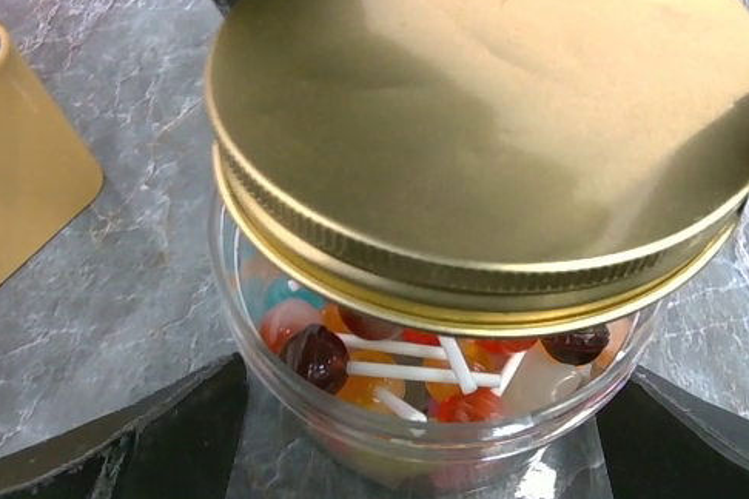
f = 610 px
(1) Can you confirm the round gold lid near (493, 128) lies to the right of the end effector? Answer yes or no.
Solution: Yes
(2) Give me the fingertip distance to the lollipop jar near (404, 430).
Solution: 4.5 centimetres
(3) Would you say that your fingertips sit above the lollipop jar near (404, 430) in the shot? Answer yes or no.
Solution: Yes
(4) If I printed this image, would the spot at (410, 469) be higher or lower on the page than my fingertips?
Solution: Lower
